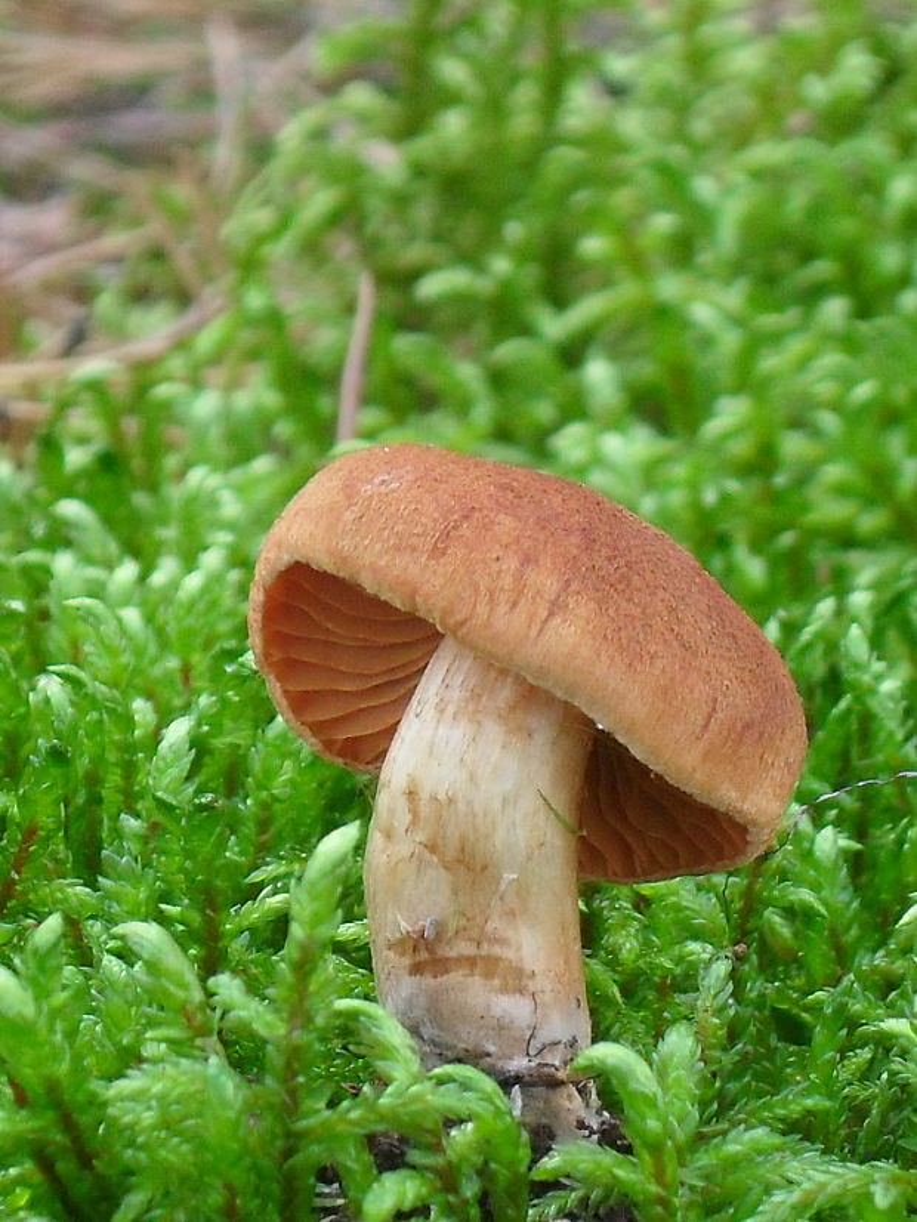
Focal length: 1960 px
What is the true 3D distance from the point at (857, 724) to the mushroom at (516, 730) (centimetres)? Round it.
About 6 centimeters.
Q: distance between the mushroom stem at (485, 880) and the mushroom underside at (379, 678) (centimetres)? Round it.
Estimated: 3 centimeters.
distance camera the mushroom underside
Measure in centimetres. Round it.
Looks like 20 centimeters.
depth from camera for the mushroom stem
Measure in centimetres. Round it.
It's roughly 17 centimeters from the lens.
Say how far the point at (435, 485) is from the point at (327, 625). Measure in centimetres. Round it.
I get 3 centimeters.
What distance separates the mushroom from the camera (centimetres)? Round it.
17 centimeters, roughly.
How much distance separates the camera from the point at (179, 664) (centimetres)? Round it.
22 centimeters.
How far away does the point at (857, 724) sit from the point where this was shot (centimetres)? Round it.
It's roughly 22 centimeters from the lens.
